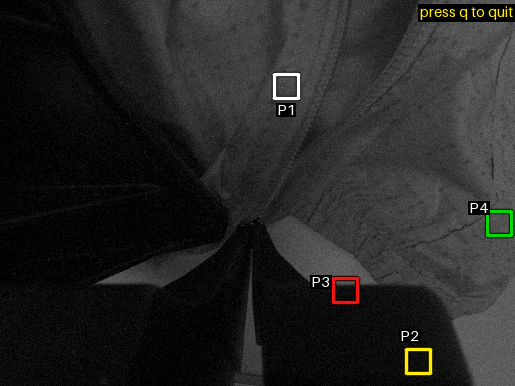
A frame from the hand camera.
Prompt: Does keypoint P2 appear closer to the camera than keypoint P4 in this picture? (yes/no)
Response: yes

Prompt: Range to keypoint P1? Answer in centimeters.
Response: 9.2 cm

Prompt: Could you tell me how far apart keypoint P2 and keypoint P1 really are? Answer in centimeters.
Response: 7.9 cm

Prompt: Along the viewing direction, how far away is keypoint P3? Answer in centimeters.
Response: 3.4 cm

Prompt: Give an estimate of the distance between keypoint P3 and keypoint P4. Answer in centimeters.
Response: 13.9 cm

